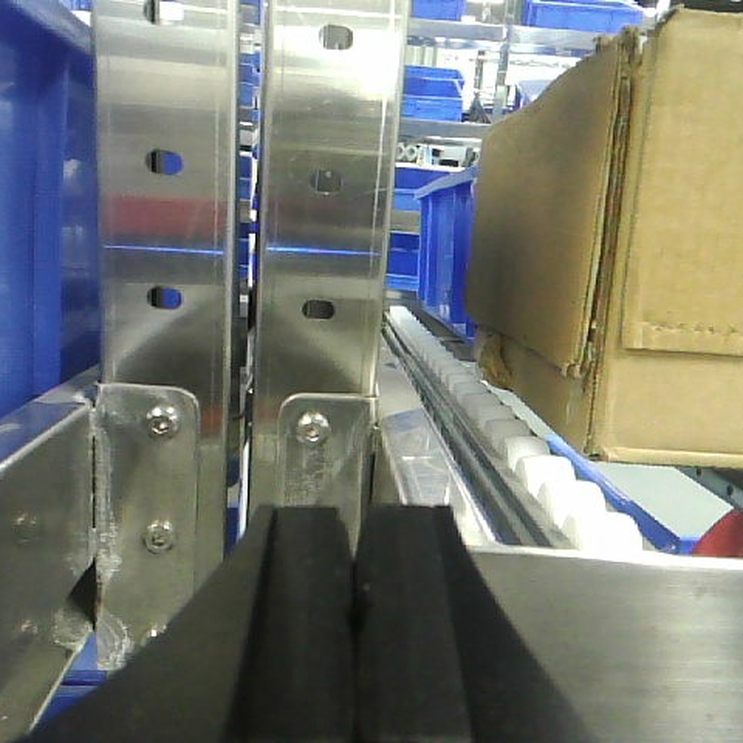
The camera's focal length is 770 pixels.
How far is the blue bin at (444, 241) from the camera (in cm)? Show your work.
Physical size ≈ 16.6 cm
Opposite edges: (443, 319), (446, 176)
Size in pixels = √((446 − 443)² + (319 − 176)²) = 143 px
Depth = focal length × physical size / size in pixels = 770 × 16.6 / 143 = 89.4 cm
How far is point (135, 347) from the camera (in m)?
0.280
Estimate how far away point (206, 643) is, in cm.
7.7
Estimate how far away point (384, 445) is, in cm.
27.7
